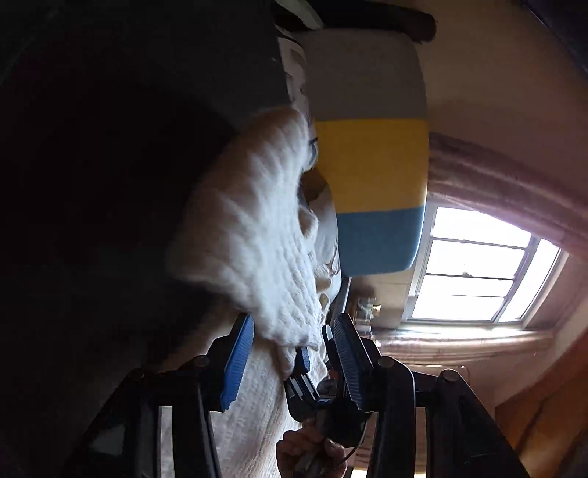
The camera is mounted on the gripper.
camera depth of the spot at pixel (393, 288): 1.54 m
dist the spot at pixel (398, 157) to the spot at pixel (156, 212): 0.92 m
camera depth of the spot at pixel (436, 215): 1.19 m
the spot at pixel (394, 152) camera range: 0.78 m
